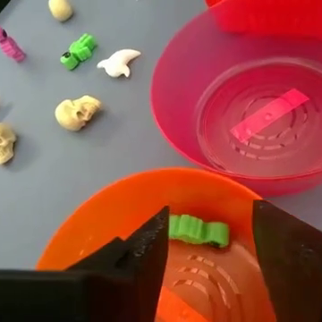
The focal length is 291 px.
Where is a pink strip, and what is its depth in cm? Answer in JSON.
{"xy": [269, 114], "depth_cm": 17.7}
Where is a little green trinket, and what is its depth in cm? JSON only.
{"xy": [200, 230], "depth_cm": 14.4}
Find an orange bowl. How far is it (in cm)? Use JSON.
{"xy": [112, 210], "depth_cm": 13.8}
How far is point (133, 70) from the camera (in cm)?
23.3
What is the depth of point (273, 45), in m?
0.190
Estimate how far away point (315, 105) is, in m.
0.171
